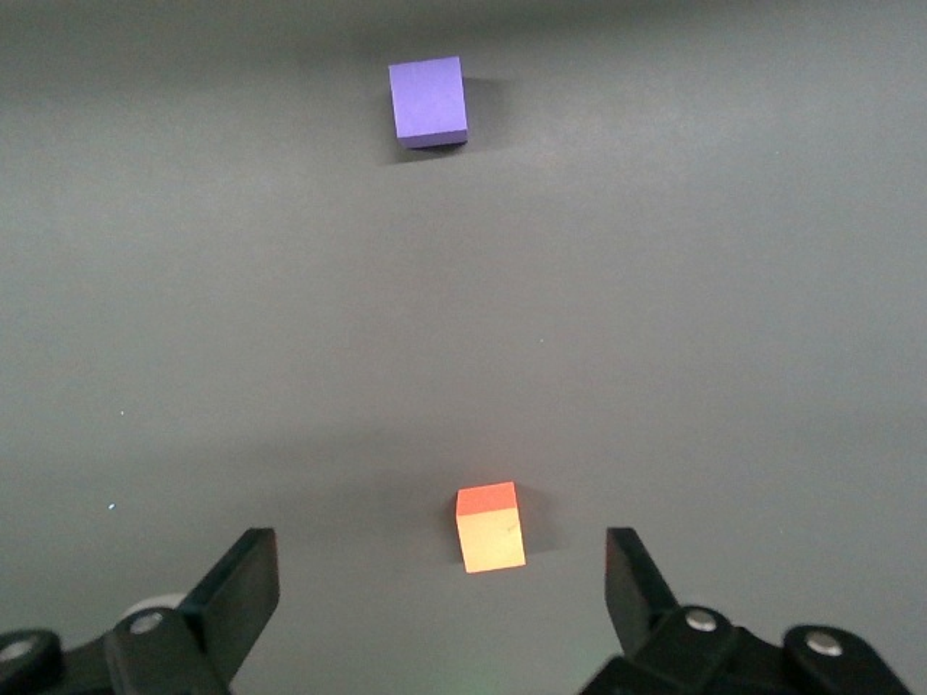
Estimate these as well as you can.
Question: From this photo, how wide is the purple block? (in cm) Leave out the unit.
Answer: 5.9

